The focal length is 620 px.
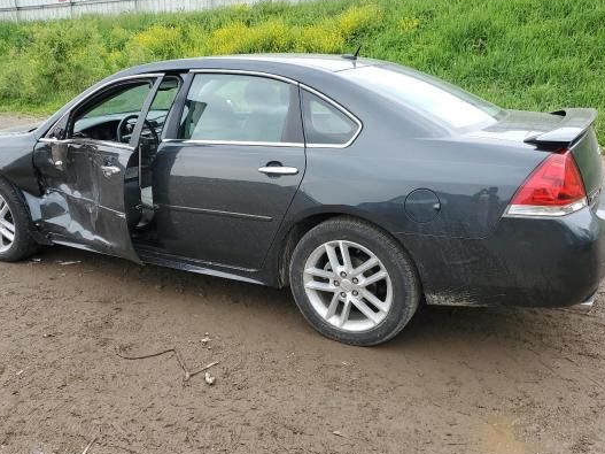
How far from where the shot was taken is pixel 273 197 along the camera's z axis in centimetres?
349

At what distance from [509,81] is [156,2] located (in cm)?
1363

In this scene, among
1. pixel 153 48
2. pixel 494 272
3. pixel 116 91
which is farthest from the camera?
pixel 153 48

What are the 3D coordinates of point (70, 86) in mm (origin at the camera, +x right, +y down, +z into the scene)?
(-5899, -3562, 15495)

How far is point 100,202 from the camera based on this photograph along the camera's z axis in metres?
4.05

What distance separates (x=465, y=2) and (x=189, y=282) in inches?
453

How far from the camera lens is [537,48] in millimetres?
11391

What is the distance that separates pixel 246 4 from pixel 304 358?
1644cm

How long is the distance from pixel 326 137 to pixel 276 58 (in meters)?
0.84

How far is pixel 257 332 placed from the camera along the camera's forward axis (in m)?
3.67

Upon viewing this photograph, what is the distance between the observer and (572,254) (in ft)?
9.49

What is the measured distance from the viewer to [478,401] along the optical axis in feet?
9.75

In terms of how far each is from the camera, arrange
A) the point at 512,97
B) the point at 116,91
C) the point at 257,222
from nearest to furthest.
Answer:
the point at 257,222 < the point at 116,91 < the point at 512,97

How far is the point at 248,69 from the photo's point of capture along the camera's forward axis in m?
3.76

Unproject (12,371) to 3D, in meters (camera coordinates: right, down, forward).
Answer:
(-1.56, 0.78, 3.28)

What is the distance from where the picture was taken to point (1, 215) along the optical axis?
4.71 meters

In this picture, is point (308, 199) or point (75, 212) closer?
point (308, 199)

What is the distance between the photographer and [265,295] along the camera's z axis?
418 centimetres

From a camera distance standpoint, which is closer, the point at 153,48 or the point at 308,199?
the point at 308,199

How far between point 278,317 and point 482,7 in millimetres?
11296

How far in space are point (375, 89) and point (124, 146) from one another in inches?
64.3

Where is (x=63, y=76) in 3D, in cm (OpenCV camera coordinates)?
(-603, -379, 1536)

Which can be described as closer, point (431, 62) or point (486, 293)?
point (486, 293)
